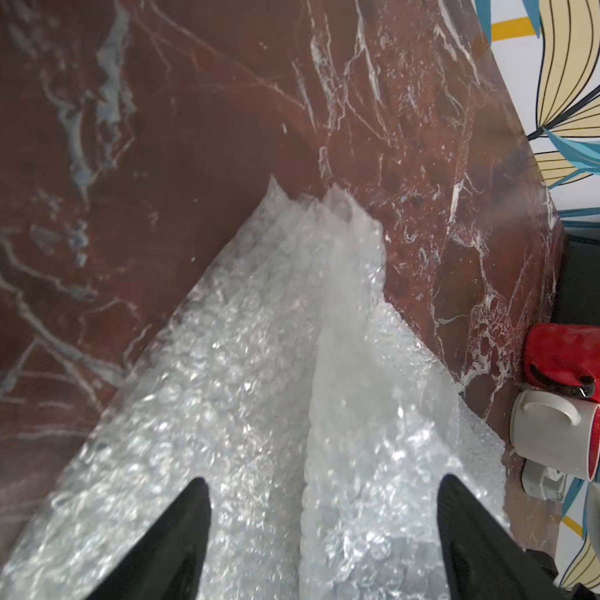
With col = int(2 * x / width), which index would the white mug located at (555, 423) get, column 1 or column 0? Column 1
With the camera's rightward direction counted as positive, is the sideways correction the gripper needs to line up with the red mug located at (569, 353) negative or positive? Positive
